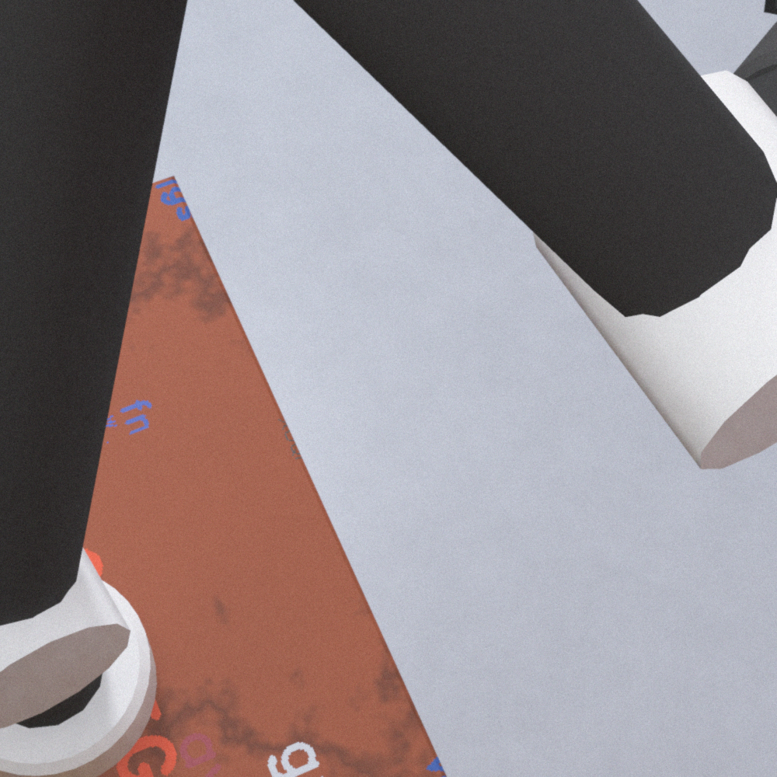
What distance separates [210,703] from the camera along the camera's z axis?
28.78 inches

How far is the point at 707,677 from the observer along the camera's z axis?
1628 millimetres

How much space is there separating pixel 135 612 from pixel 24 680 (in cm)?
12.6

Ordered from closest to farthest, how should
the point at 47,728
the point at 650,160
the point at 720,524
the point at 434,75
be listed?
the point at 434,75, the point at 650,160, the point at 47,728, the point at 720,524

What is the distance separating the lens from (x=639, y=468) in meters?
1.717

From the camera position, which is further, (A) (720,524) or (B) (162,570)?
(A) (720,524)

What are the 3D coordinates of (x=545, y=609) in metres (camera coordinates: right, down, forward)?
(0.152, 0.214, 1.652)

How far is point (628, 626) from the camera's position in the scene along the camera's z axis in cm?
164.7

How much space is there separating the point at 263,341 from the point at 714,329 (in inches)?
54.73

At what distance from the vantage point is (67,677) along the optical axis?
2.011 ft

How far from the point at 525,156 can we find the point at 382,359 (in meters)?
1.404

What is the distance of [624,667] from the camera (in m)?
1.630

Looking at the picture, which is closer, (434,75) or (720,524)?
(434,75)

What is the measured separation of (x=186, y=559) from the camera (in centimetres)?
75.8

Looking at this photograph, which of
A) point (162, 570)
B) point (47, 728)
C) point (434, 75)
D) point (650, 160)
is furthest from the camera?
point (162, 570)

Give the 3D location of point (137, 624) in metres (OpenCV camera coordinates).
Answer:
(-0.105, 0.098, 0.711)

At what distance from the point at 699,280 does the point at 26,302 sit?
0.162 meters

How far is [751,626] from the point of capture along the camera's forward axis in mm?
1650

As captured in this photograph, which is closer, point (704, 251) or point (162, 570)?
point (704, 251)

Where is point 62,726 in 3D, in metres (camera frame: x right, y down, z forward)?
(-0.132, 0.137, 0.690)

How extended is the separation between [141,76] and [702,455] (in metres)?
0.158

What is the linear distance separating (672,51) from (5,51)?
0.466 feet

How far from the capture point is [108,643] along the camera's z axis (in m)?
0.608
